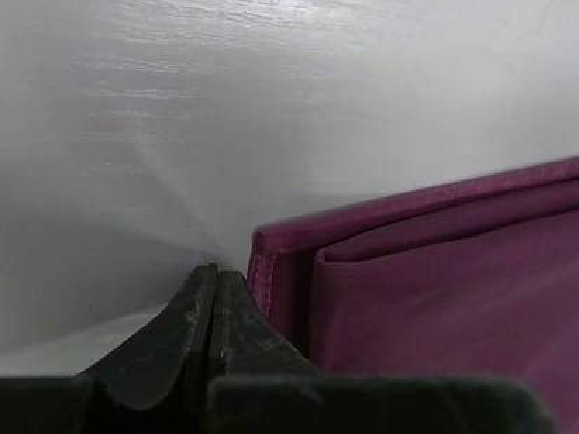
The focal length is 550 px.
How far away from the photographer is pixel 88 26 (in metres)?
0.106

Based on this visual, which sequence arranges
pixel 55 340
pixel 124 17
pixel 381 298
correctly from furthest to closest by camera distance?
pixel 381 298
pixel 55 340
pixel 124 17

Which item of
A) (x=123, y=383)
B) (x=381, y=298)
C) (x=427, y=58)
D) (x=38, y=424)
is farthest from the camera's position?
(x=381, y=298)

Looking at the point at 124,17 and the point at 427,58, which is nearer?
the point at 124,17

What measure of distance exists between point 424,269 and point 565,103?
0.076 meters

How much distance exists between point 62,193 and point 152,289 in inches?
1.44

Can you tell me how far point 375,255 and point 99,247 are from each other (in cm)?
8.4

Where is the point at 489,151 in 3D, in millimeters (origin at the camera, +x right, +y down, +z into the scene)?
(65, -22, 188)

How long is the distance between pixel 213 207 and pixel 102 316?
4.0 centimetres

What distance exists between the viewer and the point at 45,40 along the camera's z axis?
10.3 centimetres

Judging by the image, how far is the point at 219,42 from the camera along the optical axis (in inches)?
4.80

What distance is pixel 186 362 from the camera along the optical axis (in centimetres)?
8.3

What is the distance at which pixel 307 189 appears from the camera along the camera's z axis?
15.4 centimetres

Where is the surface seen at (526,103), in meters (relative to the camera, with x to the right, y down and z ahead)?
(0.077, -0.037, 0.187)

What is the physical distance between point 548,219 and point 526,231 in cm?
1.3

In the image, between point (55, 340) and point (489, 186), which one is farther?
point (489, 186)

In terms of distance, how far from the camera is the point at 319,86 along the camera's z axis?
141mm

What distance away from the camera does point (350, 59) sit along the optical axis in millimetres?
142

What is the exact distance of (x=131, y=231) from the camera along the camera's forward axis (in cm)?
13.1

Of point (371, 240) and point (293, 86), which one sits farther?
point (371, 240)

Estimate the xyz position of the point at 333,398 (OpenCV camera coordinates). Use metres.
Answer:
(0.003, 0.011, 0.034)

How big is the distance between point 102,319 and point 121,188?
0.119 feet

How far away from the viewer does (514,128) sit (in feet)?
0.621
